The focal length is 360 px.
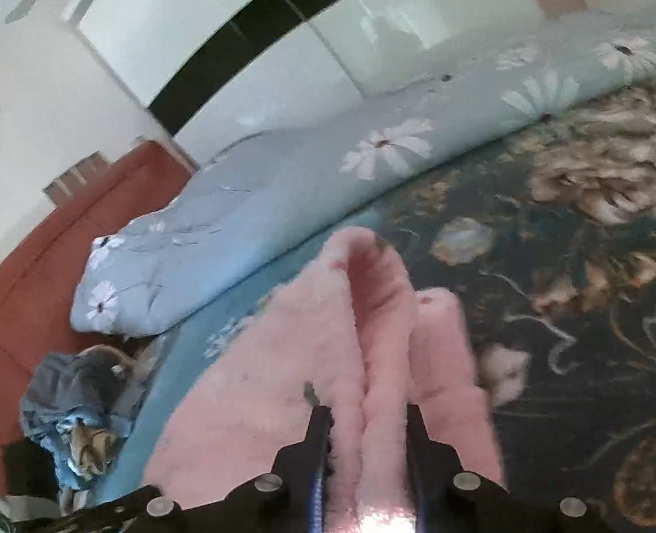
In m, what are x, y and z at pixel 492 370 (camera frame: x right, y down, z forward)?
(0.110, 0.067, 0.211)

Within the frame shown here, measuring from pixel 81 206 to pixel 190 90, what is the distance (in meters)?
0.941

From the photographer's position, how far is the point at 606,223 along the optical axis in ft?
0.751

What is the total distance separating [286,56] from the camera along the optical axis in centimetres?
157.9

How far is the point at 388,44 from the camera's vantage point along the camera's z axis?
145.9 centimetres

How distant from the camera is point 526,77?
0.443 meters

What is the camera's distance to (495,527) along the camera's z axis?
0.052 meters

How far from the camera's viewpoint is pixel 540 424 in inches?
6.29

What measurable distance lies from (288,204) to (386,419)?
62.2 cm

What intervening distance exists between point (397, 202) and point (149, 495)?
0.479 metres

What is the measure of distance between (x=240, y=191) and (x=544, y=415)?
1.199 m

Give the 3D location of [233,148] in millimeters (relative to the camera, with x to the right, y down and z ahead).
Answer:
(-444, -560, 1557)

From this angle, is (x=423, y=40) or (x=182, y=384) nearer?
(x=182, y=384)

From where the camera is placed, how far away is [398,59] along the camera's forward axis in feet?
4.918

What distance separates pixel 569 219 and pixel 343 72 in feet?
5.351

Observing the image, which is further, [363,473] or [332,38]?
[332,38]

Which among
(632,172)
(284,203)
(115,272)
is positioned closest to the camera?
(632,172)

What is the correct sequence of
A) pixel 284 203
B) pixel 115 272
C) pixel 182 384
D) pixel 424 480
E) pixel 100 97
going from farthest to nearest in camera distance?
1. pixel 100 97
2. pixel 115 272
3. pixel 284 203
4. pixel 182 384
5. pixel 424 480

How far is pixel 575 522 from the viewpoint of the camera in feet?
0.154

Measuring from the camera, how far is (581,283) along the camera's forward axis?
0.208m

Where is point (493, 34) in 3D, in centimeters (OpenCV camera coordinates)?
(73.2, -115.5, 129.6)

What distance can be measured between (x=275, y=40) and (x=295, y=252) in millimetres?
1468
